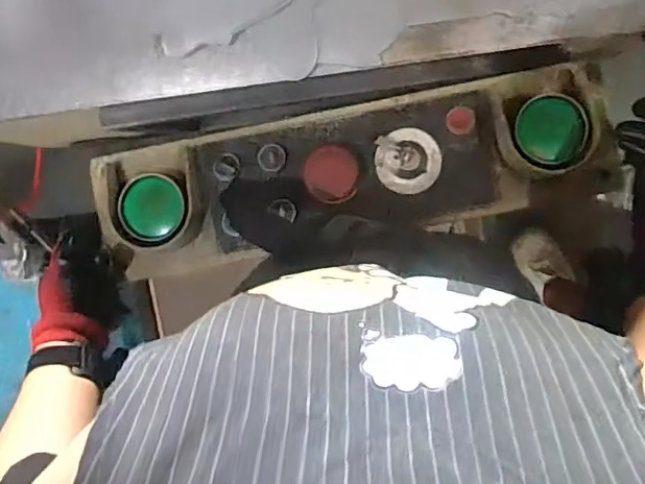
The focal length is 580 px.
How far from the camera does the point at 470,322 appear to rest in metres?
0.295

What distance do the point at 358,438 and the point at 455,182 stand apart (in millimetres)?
426

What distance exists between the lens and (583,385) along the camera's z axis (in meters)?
0.268

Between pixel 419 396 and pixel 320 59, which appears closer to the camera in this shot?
pixel 419 396

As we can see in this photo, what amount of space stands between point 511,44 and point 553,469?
1.317 ft

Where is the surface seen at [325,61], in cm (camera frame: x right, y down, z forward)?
(0.2, -16.3, 52.4)

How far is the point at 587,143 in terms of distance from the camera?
57.3 cm

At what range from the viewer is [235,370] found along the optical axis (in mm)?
280

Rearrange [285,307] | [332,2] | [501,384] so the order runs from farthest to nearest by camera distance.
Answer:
[332,2], [285,307], [501,384]

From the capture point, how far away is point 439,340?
0.932 ft

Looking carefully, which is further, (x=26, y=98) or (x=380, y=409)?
(x=26, y=98)

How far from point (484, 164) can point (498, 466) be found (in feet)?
1.393

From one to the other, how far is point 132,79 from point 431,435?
1.454ft

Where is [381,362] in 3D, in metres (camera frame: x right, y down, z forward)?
(0.028, 0.058, 0.280)

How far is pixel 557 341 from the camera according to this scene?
0.294m

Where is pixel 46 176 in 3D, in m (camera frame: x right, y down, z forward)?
(-0.577, -0.136, 1.218)

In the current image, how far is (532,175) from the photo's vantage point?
0.591 metres

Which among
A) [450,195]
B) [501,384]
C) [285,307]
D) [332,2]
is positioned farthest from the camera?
[450,195]

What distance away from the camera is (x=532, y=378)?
0.268m

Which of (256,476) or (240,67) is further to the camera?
(240,67)

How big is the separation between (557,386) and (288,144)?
434 mm

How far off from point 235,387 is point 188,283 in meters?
0.367

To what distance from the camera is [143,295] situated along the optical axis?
62.6cm
